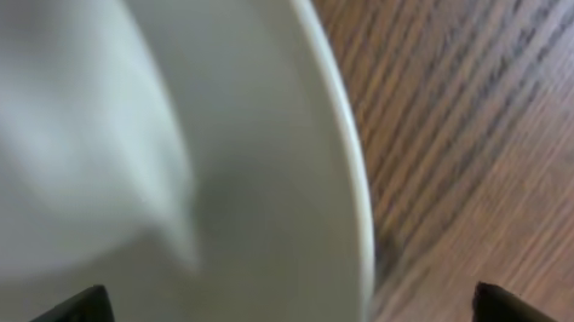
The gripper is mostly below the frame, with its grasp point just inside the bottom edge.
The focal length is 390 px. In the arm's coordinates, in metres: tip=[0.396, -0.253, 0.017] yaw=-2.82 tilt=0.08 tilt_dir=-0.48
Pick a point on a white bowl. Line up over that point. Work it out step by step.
White bowl: at (132, 159)
Where the gripper would land: (285, 273)
Error right in the picture ~ -0.040 m
Error up in the picture ~ 0.031 m
Picture right, in the arm's axes = (cos(yaw), sin(yaw)) = (cos(-2.82), sin(-2.82)) = (-0.949, -0.316)
Picture up, in the arm's axes = (-sin(yaw), cos(yaw)) = (0.316, -0.949)
Move = error right * picture right + error up * picture up = -0.040 * (-0.949, -0.316) + 0.031 * (0.316, -0.949) = (0.048, -0.017) m
New position = tip + move = (0.396, -0.253) + (0.048, -0.017) = (0.444, -0.270) m
Length of the move = sqrt(0.048**2 + (-0.017)**2) = 0.051 m
Lined up already (within 0.02 m)? 0.051 >= 0.02, so no
